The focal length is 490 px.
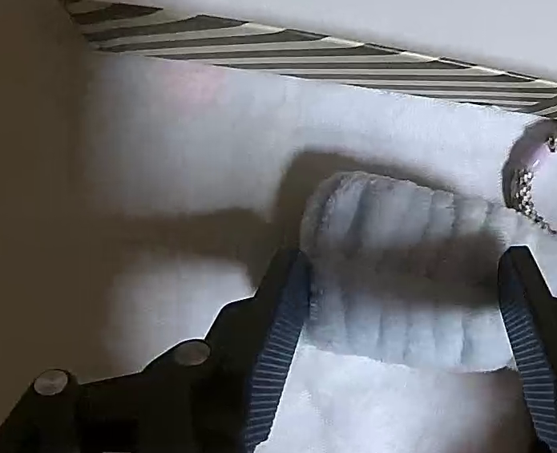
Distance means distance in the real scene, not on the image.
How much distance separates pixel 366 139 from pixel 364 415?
90 millimetres

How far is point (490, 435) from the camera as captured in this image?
0.155 m

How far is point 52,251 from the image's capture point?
5.73 inches

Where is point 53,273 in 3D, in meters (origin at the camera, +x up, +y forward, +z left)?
(-0.017, 0.145, 0.072)

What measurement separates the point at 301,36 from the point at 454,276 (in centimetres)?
7.2

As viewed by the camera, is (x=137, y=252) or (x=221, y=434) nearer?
(x=221, y=434)

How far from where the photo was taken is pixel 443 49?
0.157 m

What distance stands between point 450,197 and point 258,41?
0.220 feet

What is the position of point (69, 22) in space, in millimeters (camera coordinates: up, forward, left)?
(63, 147, 75)

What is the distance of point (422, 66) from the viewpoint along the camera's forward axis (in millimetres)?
124

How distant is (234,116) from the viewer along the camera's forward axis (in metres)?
0.151

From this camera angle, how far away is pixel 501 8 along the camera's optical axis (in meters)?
0.159

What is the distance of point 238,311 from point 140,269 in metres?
0.059

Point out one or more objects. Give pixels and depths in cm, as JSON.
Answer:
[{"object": "pale fluffy headband", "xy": [407, 277], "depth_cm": 12.1}]

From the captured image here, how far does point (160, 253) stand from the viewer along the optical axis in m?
0.148

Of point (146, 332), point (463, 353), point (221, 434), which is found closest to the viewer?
point (221, 434)

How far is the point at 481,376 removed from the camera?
155 millimetres

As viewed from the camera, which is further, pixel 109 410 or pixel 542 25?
pixel 542 25
